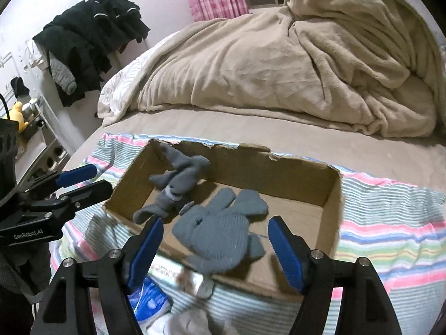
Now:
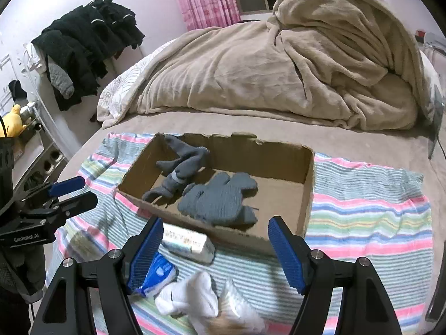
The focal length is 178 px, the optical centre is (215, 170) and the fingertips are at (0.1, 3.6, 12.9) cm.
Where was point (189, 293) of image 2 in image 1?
[183, 331]
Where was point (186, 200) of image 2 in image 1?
[181, 227]
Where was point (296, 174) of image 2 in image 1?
[316, 196]
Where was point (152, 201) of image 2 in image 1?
[143, 222]
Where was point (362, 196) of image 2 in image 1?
[384, 221]
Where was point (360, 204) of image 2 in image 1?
[382, 231]
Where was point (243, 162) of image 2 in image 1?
[252, 178]
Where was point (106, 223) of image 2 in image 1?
[98, 240]
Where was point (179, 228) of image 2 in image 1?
[171, 262]
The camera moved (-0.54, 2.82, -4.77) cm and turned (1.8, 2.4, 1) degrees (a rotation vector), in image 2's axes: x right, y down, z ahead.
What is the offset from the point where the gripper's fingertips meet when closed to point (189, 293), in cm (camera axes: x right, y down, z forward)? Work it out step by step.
Match in image 1: (183, 331)
Lens distortion: too large to triangulate
Depth by eye ≈ 14.9 cm
Right of the camera ≈ -2.7 cm
Down from the camera ≈ 12.6 cm
From the fingertips = (right, down, depth) - fingertips = (-2.7, 12.6, 14.9) - (0.1, 3.6, 12.9) = (-2.8, 9.0, 2.0) cm
If I closed now, would that point be between the fingertips? no
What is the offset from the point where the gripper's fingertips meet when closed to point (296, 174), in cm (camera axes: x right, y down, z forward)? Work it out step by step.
Match in image 1: (316, 196)
Lens distortion: too large to triangulate
Depth by eye ≈ 22.9 cm
Right of the camera ≈ 11.2 cm
Down from the camera ≈ 0.5 cm
From the fingertips = (right, down, depth) - fingertips = (11.2, 0.5, 22.9) - (0.1, 3.6, 12.9) = (11.1, -3.1, 10.0) cm
If I closed now, would that point be between the fingertips? no
